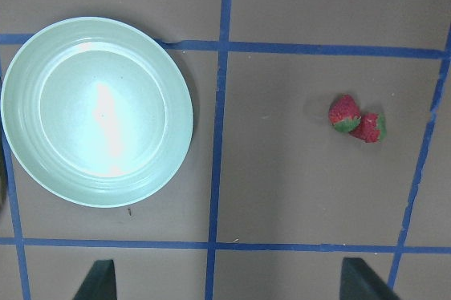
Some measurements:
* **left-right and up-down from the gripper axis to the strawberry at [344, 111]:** 132 mm to the right, then 55 mm up
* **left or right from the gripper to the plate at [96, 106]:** left
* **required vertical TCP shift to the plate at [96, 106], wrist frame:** 61 mm up
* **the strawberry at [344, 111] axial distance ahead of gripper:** 249 mm
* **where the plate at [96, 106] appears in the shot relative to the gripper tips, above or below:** above
